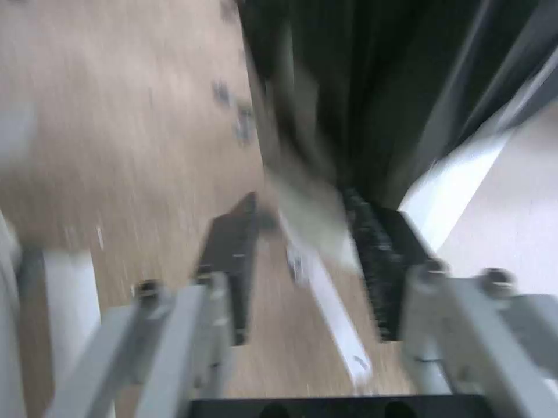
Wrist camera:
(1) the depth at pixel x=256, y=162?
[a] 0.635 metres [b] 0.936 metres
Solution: [a]
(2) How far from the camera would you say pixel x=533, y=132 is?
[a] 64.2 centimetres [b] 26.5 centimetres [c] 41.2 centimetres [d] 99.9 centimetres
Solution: [c]
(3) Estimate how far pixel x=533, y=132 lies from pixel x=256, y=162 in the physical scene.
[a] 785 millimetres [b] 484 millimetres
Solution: [b]
